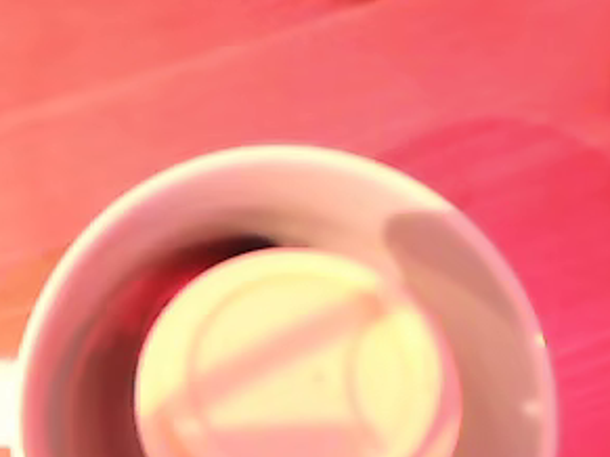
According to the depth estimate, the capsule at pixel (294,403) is 98 mm from the camera.
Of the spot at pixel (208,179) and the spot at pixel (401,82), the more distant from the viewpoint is the spot at pixel (401,82).
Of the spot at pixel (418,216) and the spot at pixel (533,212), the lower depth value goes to the spot at pixel (418,216).
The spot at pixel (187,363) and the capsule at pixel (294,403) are 12 mm apart.
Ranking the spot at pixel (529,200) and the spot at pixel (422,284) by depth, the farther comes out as the spot at pixel (529,200).
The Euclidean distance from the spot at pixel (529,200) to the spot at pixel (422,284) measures 78 mm.
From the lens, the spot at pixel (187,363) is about 99 mm away.
